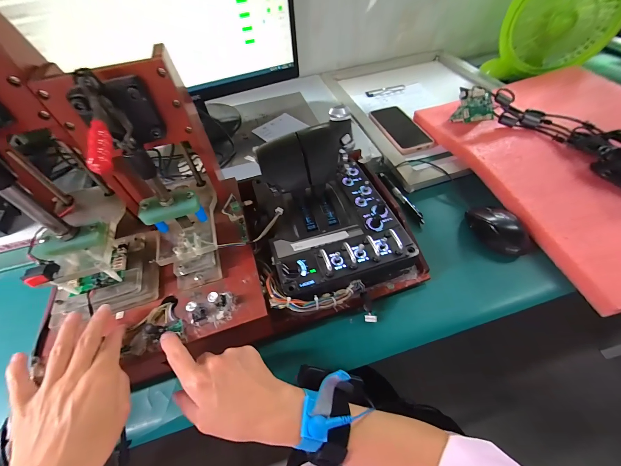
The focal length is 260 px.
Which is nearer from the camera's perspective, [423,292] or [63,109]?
[63,109]

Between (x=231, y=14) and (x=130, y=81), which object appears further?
(x=231, y=14)

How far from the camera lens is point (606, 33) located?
1.950 feet

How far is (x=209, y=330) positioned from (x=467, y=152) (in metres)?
0.525

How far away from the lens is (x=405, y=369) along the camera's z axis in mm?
1377

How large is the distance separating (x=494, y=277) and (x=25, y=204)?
1.848ft

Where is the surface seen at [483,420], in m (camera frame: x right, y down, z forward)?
(0.790, 0.854, 1.192)

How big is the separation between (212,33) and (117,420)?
621mm

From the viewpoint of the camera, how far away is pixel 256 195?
1.368 feet

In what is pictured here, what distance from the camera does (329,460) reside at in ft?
0.746

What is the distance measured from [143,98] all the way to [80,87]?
0.047m

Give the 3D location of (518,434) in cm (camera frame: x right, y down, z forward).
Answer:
(87.2, 84.4, 109.4)

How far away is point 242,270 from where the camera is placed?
32.7 centimetres

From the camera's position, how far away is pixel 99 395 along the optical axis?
0.697 ft

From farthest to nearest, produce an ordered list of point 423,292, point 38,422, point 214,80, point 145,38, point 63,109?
point 214,80
point 145,38
point 423,292
point 63,109
point 38,422

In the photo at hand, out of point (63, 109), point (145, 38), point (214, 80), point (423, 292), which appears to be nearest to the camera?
point (63, 109)

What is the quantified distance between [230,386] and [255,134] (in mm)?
532

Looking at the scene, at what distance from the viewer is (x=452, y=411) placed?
125.8cm

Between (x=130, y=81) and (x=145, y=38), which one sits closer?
(x=130, y=81)

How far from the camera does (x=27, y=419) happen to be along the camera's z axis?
19.8 centimetres

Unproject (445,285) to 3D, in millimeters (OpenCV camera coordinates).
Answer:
(200, 78, 388)

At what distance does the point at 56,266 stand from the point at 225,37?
50.6 cm

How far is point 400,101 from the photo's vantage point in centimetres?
69.0
